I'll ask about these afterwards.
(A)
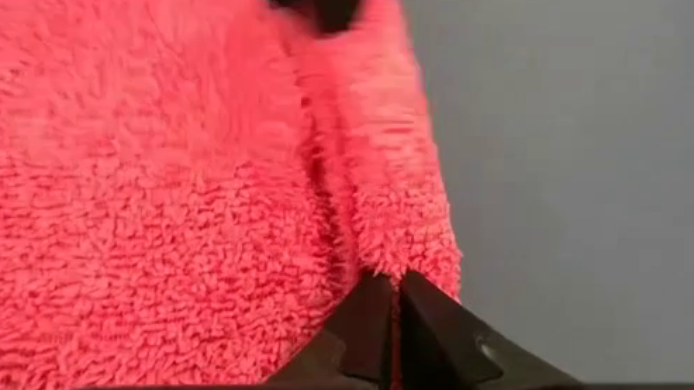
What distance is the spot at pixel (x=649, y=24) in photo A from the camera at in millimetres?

roughly 258mm

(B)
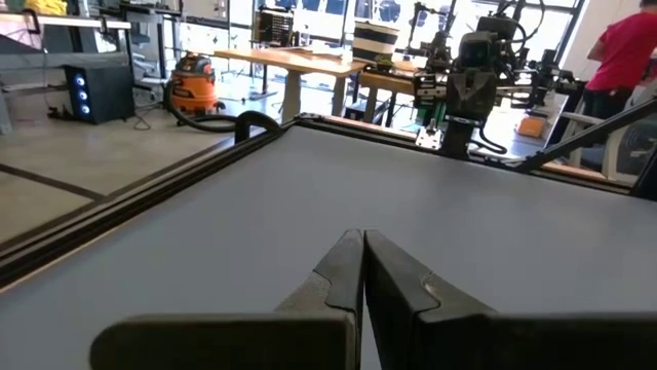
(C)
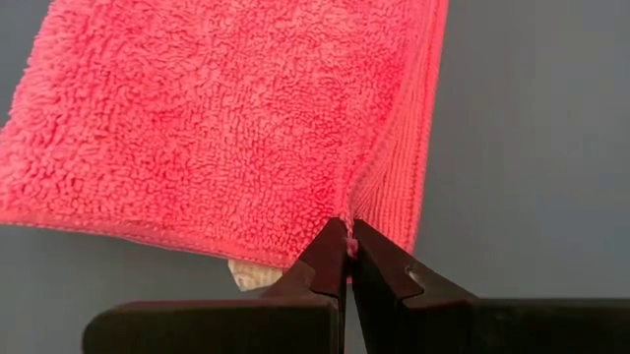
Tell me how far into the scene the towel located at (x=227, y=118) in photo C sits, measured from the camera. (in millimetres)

roughly 137mm

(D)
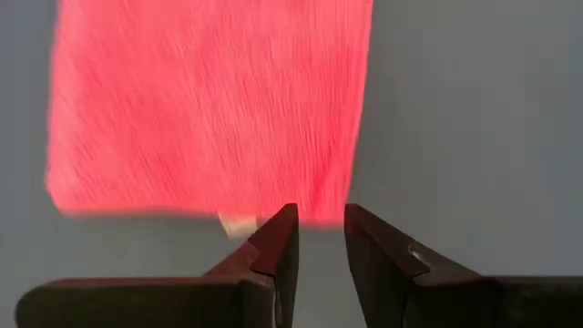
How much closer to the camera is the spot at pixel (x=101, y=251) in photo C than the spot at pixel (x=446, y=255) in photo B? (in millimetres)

300mm

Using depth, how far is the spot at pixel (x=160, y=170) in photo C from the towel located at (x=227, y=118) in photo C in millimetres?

roughly 35mm

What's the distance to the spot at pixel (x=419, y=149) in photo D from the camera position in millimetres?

roughly 195mm

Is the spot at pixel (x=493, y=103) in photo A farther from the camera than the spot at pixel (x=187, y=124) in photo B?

no

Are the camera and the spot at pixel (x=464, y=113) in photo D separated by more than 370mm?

no

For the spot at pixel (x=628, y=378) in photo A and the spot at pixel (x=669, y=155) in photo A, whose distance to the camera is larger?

the spot at pixel (x=669, y=155) in photo A

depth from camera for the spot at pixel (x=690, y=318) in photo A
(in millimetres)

roughly 201mm

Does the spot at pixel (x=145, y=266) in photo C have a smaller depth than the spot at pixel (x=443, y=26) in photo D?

yes

